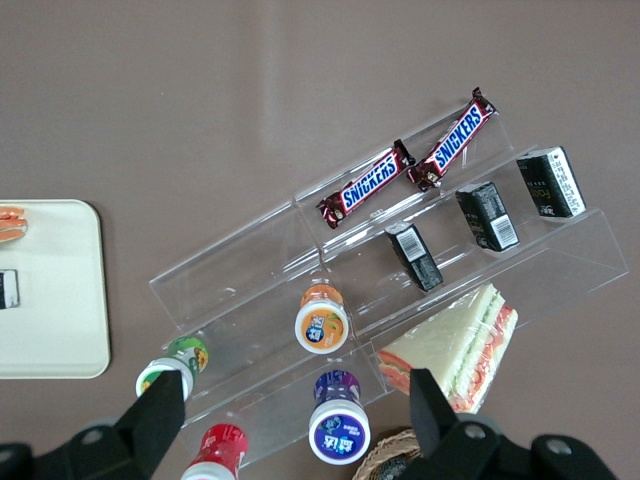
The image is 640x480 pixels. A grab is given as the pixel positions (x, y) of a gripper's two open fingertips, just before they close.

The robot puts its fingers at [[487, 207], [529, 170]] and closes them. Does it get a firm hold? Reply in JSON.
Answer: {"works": false, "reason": "finger_hits_object"}

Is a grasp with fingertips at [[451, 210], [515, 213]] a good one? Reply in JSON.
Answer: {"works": true}

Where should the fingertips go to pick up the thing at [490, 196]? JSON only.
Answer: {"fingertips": [[461, 227], [506, 205]]}

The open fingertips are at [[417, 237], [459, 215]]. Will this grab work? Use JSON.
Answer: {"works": false, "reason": "finger_hits_object"}

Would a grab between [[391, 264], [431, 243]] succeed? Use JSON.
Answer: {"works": true}

